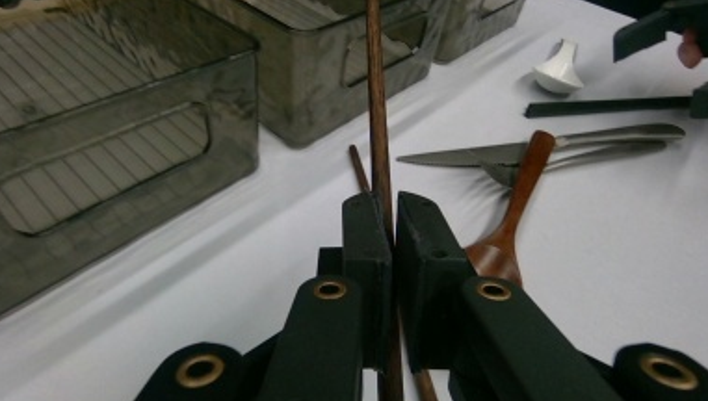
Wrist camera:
Question: What's the range from the camera to pixel <565, 47>? In centimetres, please. No need to be exact.
Answer: 37 cm

Question: Tell me how far into the scene pixel <149, 255> sits, measured from the camera. In centimetres, please. No need to be exact.
Answer: 19 cm

Question: What's the distance from my viewpoint to pixel <155, 236>? In centimetres, please. No need to be exact.
Answer: 20 cm

Question: Based on this photo, what's the distance between pixel <162, 247> and pixel <78, 234>? In centimetres, please. No need to be exact.
Answer: 4 cm

Question: depth from camera for pixel <454, 32>
In centimetres, please. No need to be exact.
Answer: 33 cm

Question: Estimate how far from the lens pixel <78, 234> is. In centimetres, please. No need to be exact.
Answer: 17 cm

Question: What's the distance to pixel <223, 182> from the camera position? In centimetres, please. No need to be exact.
Answer: 22 cm

Question: How much distance separates the camera from pixel <162, 247>? In centimetres, please. No need to be exact.
Answer: 20 cm

